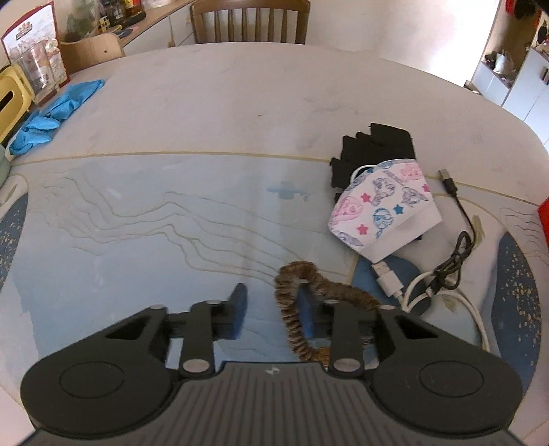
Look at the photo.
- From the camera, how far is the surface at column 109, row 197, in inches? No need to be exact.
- 8in.
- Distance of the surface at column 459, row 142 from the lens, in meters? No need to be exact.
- Its depth is about 0.26m.
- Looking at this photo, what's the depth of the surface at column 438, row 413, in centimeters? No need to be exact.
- Depth: 4cm.
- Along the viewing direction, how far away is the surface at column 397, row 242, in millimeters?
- Roughly 180mm from the viewpoint.
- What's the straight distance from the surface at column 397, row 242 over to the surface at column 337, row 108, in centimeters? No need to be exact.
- Looks like 18cm.
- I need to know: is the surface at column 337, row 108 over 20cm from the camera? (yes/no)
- yes
